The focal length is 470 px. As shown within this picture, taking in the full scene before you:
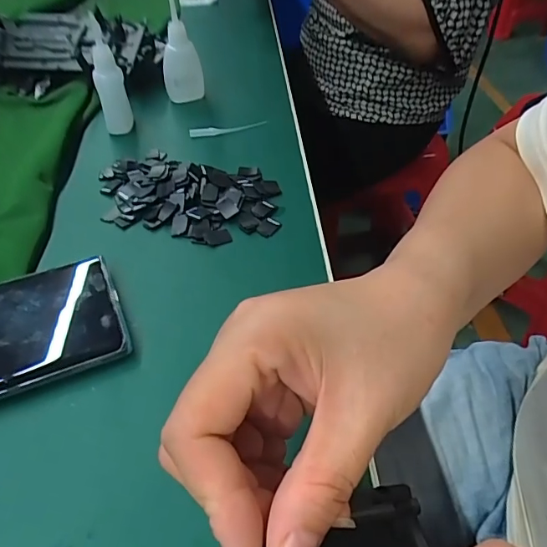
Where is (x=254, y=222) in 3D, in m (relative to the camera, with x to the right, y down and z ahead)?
(-0.012, -0.033, 0.305)

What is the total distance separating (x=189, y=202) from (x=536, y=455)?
286mm

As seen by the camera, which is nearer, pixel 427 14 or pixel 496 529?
pixel 496 529

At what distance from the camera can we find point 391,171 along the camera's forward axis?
0.85 meters

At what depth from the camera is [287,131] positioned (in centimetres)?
40.2

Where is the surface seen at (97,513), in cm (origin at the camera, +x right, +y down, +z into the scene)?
(-6.9, 9.3, 18.4)

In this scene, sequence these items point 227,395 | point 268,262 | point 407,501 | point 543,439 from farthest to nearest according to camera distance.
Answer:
point 543,439, point 268,262, point 407,501, point 227,395

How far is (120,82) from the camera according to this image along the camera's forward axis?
380 millimetres

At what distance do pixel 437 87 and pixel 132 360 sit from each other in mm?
714

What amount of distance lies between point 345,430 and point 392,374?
2.2cm

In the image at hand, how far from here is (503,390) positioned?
1.174ft

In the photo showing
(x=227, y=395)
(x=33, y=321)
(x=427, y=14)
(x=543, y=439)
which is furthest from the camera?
(x=427, y=14)

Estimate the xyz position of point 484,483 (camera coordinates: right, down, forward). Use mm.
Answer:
(149, 149, 334)

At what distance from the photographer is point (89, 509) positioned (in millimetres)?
184

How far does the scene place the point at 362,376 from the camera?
13.7cm

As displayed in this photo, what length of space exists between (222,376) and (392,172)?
79.5cm

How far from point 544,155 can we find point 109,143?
315 millimetres

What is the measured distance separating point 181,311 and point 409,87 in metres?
0.64

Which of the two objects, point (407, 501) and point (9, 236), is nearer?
point (407, 501)

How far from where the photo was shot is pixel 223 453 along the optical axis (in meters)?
0.12

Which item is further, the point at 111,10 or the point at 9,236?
the point at 111,10

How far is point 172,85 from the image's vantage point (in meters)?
0.43

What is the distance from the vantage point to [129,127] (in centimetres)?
39.3
